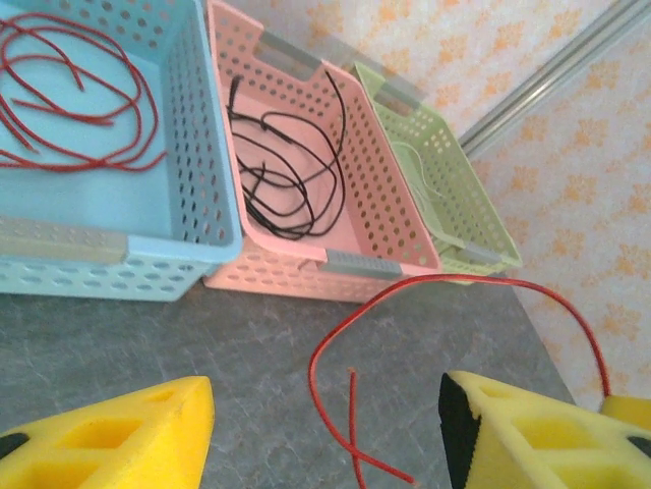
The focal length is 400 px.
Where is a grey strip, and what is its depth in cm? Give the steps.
Pixel: (617, 20)
Opposite edges: (547, 63), (563, 83)
Span in pixels = √((563 - 547)² + (83 - 63)²) = 26 px
Real span ≈ 4.4 cm
Distance from the camera = focal length · real span / span in pixels = 400 · 4.4 / 26 = 67.7 cm
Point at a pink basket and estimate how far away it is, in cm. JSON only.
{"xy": [378, 245], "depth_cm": 43.1}
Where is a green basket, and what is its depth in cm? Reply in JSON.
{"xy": [421, 153], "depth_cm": 67.6}
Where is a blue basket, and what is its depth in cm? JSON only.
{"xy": [100, 233], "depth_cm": 18.5}
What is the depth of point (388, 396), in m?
0.36
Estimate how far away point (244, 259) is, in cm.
27.3
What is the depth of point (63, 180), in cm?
27.7
